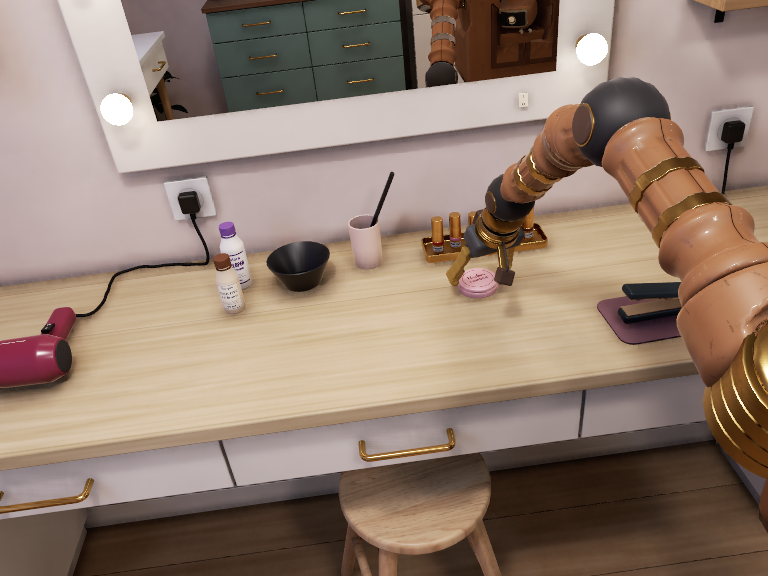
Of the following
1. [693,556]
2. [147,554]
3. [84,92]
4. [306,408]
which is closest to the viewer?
[306,408]

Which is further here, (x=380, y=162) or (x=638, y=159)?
(x=380, y=162)

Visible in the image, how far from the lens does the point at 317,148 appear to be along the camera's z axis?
1.258 metres

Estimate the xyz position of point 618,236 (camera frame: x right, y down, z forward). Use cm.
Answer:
(45.9, -10.1, 128.1)

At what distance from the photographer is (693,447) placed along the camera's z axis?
180.9cm

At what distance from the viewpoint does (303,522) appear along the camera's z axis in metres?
1.731

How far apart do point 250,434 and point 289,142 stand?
1.780 feet

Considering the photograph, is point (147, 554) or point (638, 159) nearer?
point (638, 159)

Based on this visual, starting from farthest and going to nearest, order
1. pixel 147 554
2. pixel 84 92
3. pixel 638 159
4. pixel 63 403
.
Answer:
pixel 147 554 > pixel 84 92 > pixel 63 403 > pixel 638 159

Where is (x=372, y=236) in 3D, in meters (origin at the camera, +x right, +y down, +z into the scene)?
(-0.022, -0.097, 1.231)

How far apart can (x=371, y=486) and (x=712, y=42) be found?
105.0cm

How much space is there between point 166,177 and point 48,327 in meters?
0.349

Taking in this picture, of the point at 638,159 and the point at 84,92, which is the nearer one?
the point at 638,159

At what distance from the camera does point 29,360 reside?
1027mm

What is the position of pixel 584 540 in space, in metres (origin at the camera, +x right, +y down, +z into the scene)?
(0.493, 0.620, 1.608)

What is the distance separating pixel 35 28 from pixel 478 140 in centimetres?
80.3

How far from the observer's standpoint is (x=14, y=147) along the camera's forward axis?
47.33 inches

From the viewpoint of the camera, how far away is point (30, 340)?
104.4 cm

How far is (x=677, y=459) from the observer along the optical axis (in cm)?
178.1

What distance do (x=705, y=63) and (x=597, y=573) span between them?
1.138 meters

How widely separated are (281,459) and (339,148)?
23.27 inches

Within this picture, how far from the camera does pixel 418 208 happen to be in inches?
53.13

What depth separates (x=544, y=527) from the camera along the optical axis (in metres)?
1.648
